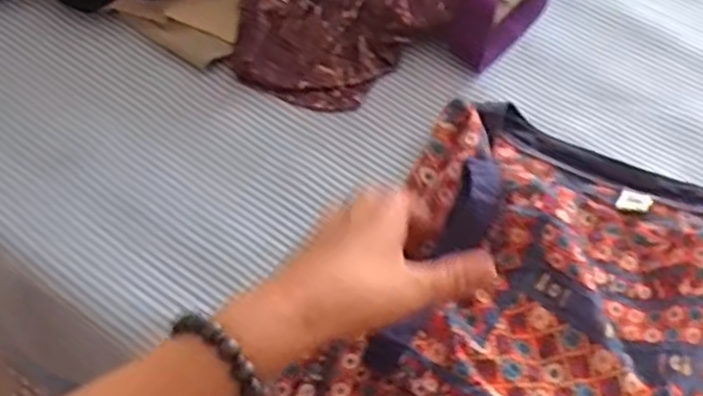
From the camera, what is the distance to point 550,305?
18.67 inches

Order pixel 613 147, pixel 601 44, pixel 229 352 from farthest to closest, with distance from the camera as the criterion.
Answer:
pixel 601 44, pixel 613 147, pixel 229 352

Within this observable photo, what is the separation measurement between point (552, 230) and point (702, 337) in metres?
0.11

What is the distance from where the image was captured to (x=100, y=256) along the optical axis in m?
0.57

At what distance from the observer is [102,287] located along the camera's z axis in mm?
567

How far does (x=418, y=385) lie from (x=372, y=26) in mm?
277

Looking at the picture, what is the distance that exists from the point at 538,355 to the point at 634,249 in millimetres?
105

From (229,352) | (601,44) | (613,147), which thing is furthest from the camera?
(601,44)

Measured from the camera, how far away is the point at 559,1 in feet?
2.10

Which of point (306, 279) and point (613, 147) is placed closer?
point (306, 279)

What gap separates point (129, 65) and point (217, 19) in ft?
0.26

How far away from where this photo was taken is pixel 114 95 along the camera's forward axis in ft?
2.18

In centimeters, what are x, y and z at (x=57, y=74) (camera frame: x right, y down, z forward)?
(-23.1, -9.9, 66.9)

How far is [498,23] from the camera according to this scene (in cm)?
62.2

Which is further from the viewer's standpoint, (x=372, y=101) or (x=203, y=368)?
(x=372, y=101)

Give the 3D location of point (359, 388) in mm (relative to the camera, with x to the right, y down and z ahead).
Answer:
(6, 108, 467)

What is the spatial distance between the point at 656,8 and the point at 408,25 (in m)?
0.21

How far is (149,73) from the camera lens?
62.8 cm

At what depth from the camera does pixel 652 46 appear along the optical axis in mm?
610

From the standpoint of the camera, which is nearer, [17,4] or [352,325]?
[352,325]

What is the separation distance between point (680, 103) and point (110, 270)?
42.5cm

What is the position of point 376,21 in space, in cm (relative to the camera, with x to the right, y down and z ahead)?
(1.9, -13.2, 59.5)

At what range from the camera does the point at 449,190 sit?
518 mm
